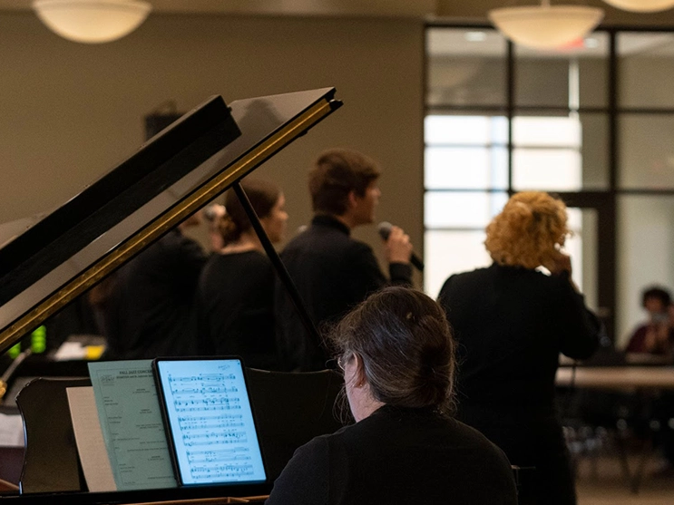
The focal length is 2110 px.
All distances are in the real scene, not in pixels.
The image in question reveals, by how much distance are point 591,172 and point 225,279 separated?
45.5 ft

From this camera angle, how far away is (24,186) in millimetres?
19484

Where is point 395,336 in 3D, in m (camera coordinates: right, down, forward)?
(0.09, 0.13, 3.24)

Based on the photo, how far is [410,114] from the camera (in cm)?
2018

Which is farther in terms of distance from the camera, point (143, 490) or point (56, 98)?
point (56, 98)

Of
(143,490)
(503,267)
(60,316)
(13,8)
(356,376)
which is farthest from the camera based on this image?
(13,8)

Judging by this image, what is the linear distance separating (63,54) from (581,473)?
22.3 feet

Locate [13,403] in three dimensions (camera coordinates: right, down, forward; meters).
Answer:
(-1.22, 0.57, 7.91)

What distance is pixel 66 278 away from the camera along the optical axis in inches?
144

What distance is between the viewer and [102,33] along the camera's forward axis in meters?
15.4

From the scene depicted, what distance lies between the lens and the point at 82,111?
64.4 ft

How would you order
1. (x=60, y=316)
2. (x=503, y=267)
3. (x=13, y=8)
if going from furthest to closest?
(x=13, y=8)
(x=60, y=316)
(x=503, y=267)

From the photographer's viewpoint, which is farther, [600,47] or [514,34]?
[600,47]

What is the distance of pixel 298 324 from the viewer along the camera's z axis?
715 cm

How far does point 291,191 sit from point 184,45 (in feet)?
5.59

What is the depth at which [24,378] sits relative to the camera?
31.4 ft

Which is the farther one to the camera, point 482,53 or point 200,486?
point 482,53

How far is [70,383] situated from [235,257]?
10.0 feet

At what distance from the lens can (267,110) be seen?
397 centimetres

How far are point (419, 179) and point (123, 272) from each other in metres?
11.3

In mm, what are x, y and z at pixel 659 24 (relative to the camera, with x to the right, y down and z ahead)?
(3241, -2294, 21152)

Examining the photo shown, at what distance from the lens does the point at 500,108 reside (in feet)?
68.7

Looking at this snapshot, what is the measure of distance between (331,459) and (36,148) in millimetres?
16725
